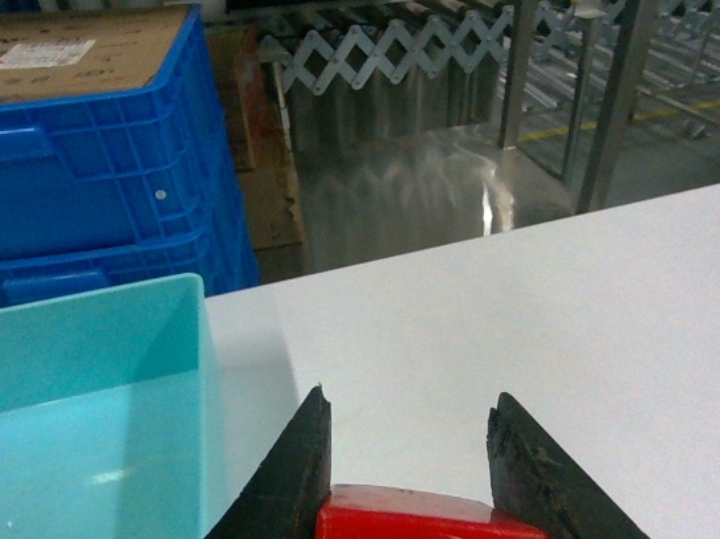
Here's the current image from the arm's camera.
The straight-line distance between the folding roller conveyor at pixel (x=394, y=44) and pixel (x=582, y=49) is 57.4 cm.
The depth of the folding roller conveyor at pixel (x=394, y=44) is 146.7 cm.
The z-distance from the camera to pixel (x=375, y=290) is 56.9 cm.
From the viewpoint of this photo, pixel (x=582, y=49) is 157.5 cm away.
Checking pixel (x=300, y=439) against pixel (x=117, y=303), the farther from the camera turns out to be pixel (x=117, y=303).
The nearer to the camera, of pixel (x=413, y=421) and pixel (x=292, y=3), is pixel (x=413, y=421).
